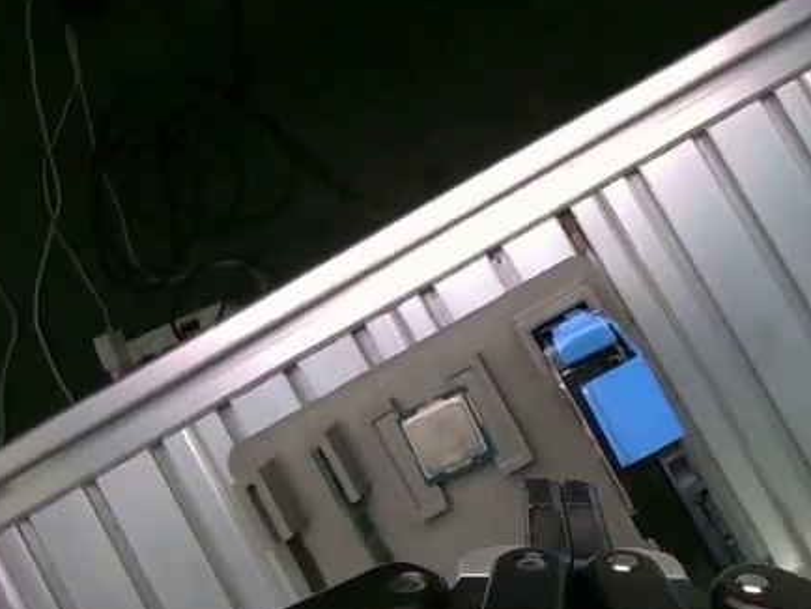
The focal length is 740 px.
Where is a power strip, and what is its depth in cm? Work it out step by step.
Pixel: (116, 348)
Endpoints: (101, 361), (218, 303)
Apparent span = √((218 - 101)² + (361 - 303)²) = 131 px
Actual span ≈ 20.6 cm
Distance = focal length × actual span / apparent span = 740 × 20.6 / 131 = 116.4 cm
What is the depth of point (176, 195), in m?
1.231
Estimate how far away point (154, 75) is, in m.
1.239
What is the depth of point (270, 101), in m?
1.228
